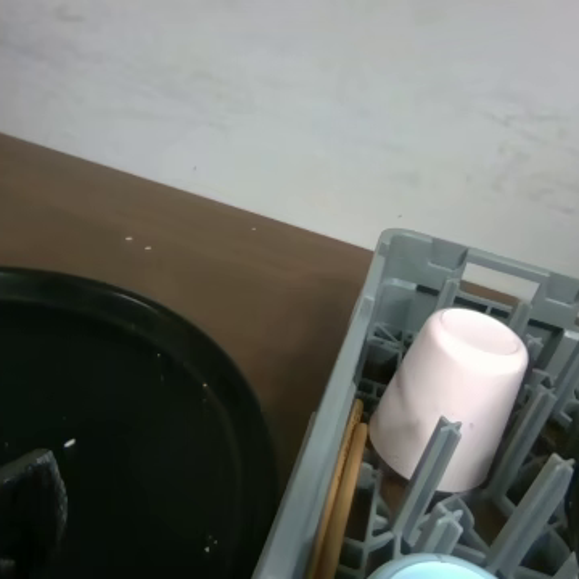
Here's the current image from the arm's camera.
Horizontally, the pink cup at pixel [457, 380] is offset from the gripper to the right.
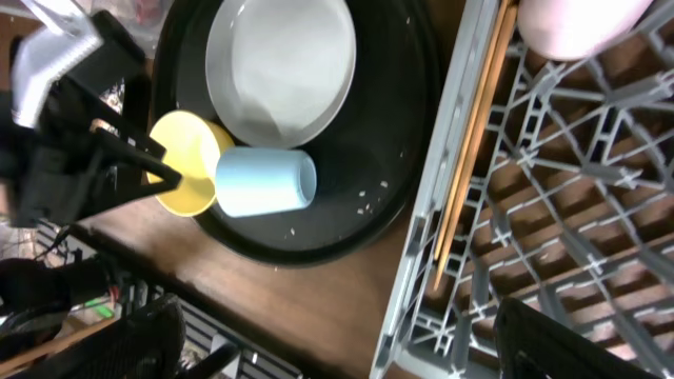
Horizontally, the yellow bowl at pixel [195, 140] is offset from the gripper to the left.
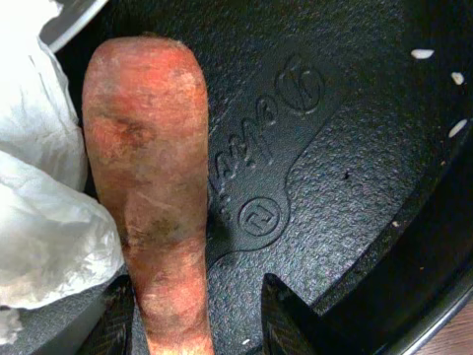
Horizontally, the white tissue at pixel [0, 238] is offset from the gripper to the left.
